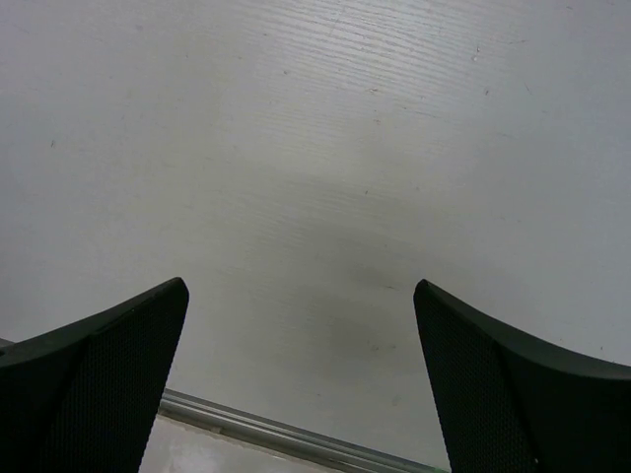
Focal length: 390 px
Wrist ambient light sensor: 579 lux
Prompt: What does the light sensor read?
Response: 579 lux

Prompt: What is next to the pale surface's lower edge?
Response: A grey metallic strip runs next to the lower edge of the pale surface.

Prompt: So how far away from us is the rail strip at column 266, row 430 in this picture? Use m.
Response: About 0.363 meters

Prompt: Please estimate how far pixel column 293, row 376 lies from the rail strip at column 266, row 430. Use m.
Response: About 0.066 meters

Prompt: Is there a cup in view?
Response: No, there is no cup in view.

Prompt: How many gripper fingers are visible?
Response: Two gripper fingers are visible.

